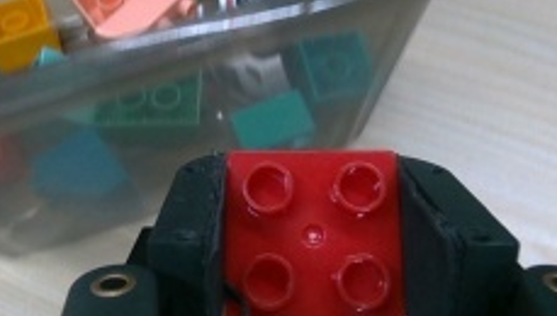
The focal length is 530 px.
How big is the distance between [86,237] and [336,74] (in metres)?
0.13

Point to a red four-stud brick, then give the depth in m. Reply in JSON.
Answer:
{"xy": [312, 237], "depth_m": 0.093}

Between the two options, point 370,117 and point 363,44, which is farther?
point 370,117

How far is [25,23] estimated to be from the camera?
0.26 metres

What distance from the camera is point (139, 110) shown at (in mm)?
151

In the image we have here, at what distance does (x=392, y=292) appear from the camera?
0.296ft

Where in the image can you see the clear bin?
(115, 132)

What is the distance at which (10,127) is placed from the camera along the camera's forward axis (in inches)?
4.73

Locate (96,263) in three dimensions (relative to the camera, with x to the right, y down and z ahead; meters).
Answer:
(-0.081, 0.047, 0.231)

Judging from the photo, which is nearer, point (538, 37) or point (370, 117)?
point (370, 117)

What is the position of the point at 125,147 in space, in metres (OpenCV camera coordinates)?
(-0.049, -0.003, 0.167)

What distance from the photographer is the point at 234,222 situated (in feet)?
0.31

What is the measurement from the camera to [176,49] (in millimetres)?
122

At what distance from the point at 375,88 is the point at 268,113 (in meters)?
0.05

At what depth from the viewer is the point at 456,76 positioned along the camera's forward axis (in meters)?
0.27

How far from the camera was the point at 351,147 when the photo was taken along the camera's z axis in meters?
0.26

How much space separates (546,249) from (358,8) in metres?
0.16

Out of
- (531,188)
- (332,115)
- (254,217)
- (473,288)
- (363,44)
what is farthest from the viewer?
(531,188)

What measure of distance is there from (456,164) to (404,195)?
17.2 centimetres
